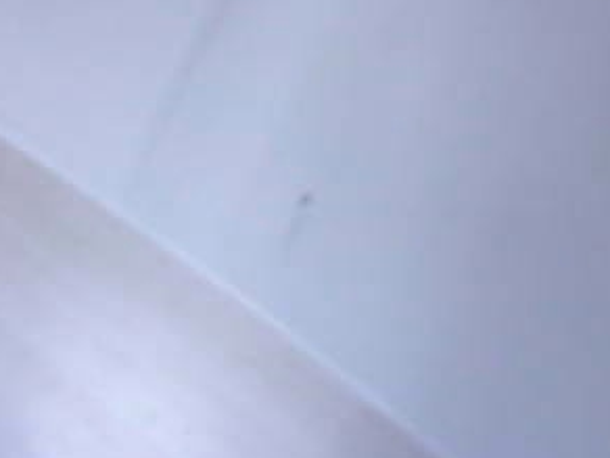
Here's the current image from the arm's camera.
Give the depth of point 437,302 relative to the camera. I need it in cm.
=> About 16.1 cm
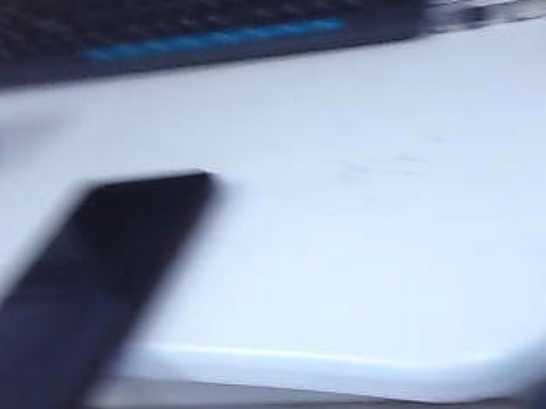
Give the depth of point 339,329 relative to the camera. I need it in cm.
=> About 26.9 cm
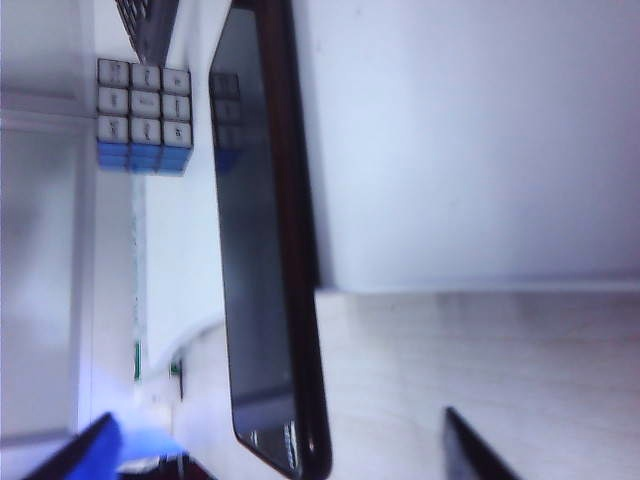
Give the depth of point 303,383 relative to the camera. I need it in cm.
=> About 11.1 cm
